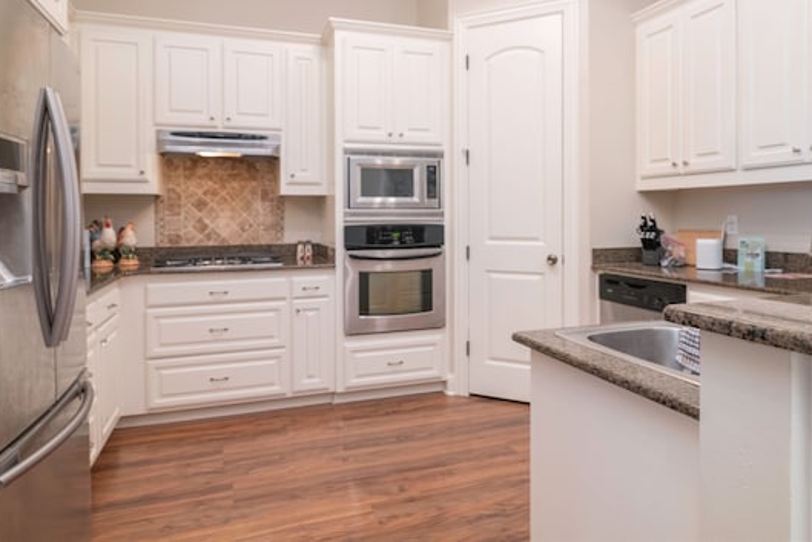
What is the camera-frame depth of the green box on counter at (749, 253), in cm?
279.5
